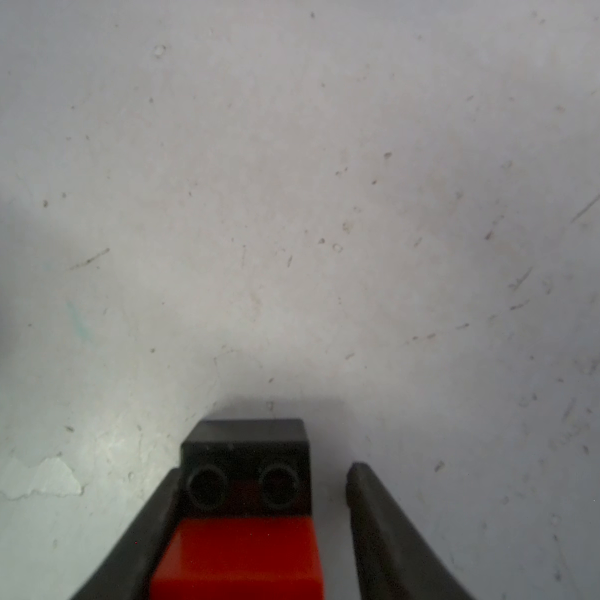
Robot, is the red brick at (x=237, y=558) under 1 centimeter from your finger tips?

no

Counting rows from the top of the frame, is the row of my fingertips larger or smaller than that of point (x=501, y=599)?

The row number is smaller for the fingertips.

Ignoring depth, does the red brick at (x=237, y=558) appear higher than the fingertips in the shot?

No.

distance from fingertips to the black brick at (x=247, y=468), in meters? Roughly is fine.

About 0.02 meters straight-line.

